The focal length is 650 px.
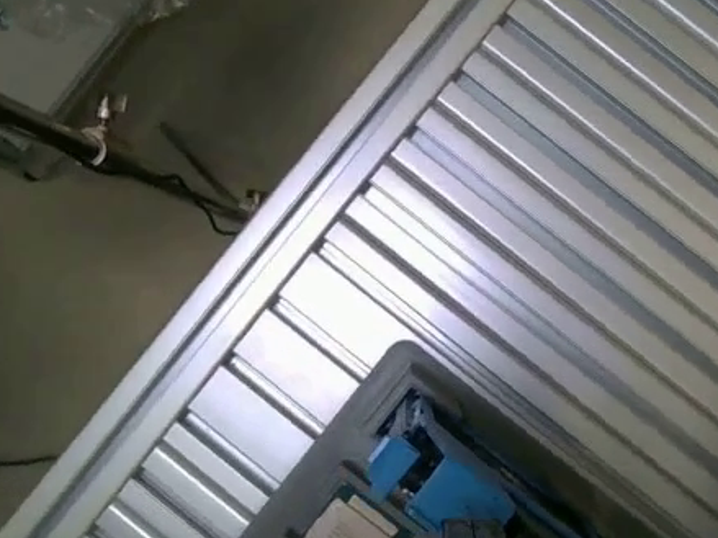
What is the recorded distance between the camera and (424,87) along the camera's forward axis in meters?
0.352

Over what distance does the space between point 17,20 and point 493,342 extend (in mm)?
1071

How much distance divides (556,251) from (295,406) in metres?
0.163

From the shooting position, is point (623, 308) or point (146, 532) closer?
point (623, 308)

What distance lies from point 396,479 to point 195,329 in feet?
0.675

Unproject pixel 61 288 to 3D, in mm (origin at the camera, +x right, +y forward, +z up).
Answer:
(-553, 1255, -38)

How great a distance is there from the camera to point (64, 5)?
1.087 m

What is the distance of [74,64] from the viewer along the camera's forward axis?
111.8cm

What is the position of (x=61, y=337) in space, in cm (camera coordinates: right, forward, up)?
(-55.1, 124.7, -12.9)

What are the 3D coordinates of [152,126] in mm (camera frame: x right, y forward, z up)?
(-379, 1241, 263)

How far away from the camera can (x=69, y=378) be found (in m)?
1.238

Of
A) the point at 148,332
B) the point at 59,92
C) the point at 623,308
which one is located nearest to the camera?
the point at 623,308

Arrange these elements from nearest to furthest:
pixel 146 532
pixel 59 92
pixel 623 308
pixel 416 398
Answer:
pixel 416 398 → pixel 623 308 → pixel 146 532 → pixel 59 92

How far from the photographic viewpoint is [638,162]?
335 millimetres

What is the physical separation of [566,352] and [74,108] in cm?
116.6

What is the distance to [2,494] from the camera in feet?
4.057

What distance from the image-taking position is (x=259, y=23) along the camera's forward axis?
122.8 cm

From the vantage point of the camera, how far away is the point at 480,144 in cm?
34.7

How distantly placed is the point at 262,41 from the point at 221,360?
0.993m

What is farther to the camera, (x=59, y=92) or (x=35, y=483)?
(x=35, y=483)

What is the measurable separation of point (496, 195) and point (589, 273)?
0.214 ft

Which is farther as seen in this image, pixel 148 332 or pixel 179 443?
pixel 148 332

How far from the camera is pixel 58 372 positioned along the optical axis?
124.2 centimetres
